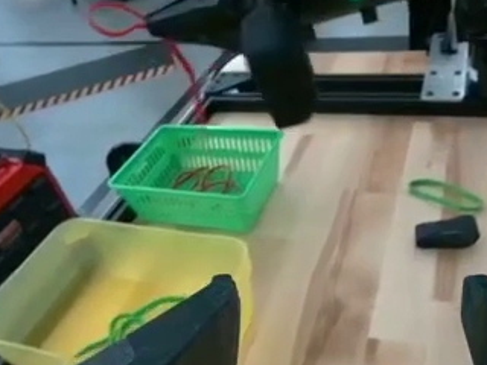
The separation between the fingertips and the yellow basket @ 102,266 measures 40.4 centimeters.
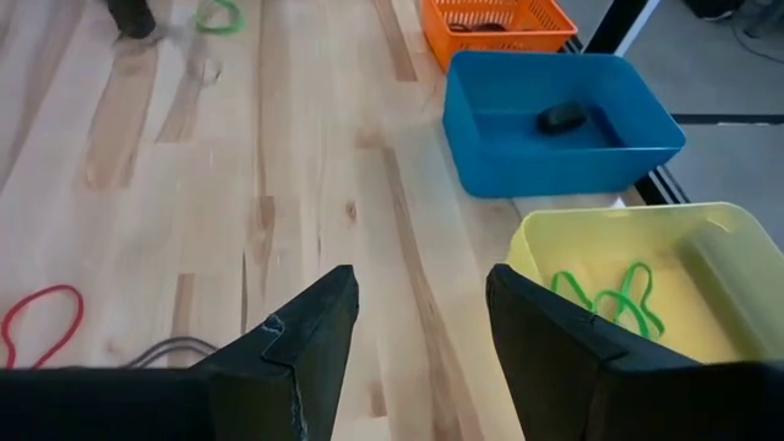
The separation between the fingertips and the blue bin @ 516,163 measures 22.3 centimeters.
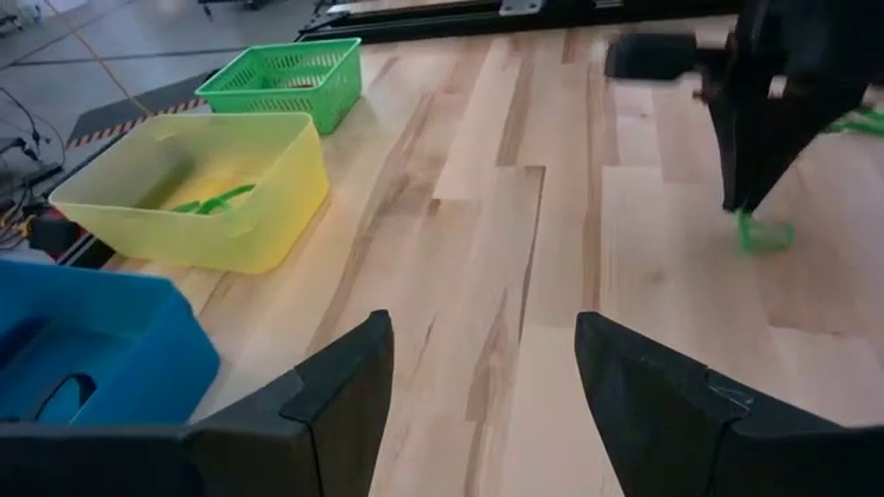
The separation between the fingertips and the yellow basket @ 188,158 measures 43.1 centimeters.
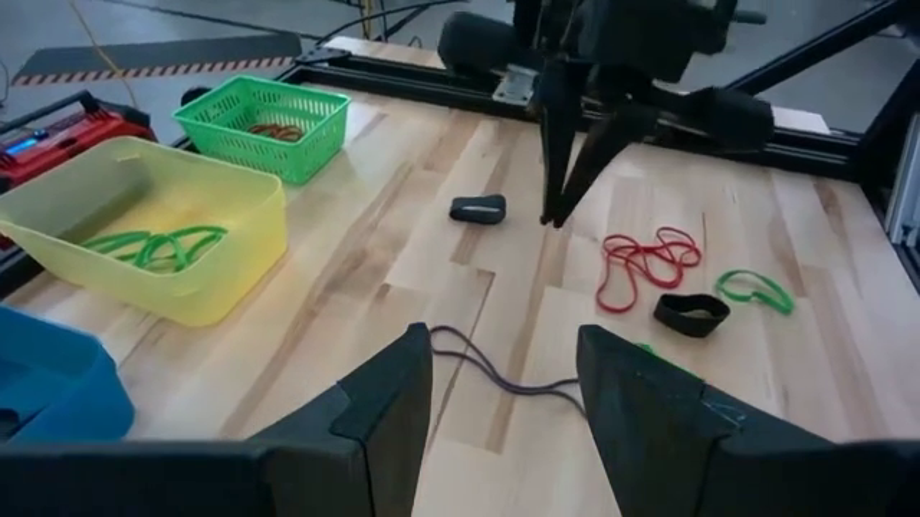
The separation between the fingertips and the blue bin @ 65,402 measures 25.7 centimeters.
